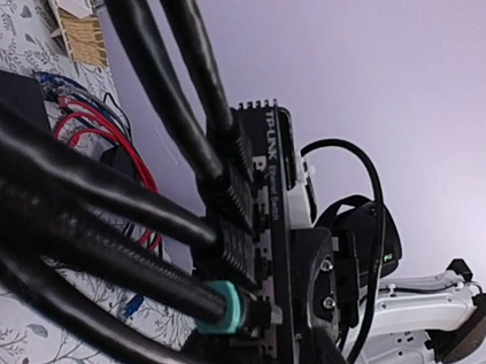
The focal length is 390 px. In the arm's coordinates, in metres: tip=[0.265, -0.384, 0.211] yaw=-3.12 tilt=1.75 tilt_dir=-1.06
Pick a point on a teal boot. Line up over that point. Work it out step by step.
Teal boot: at (230, 309)
Going straight down, the gripper lands at: (259, 341)
Offset right in the picture: about -0.018 m
Offset up in the picture: about -0.022 m (measured in the arm's xy plane; from this camera angle, the point appears above the landing spot)
Picture right, in the arm's axes = (cos(yaw), sin(yaw)) = (cos(-3.12), sin(-3.12)) = (-1.000, -0.022)
Picture up, in the arm's axes = (-sin(yaw), cos(yaw)) = (0.022, -1.000)
Move = offset right * picture right + offset up * picture up = -0.018 * (-1.000, -0.022) + (-0.022) * (0.022, -1.000) = (0.018, 0.022) m
New position = tip + move = (0.265, -0.384) + (0.018, 0.022) = (0.283, -0.362) m
Distance to move = sqrt(0.018^2 + 0.022^2) = 0.028 m
Lined up already (within 0.02 m)? 0.028 >= 0.02, so no
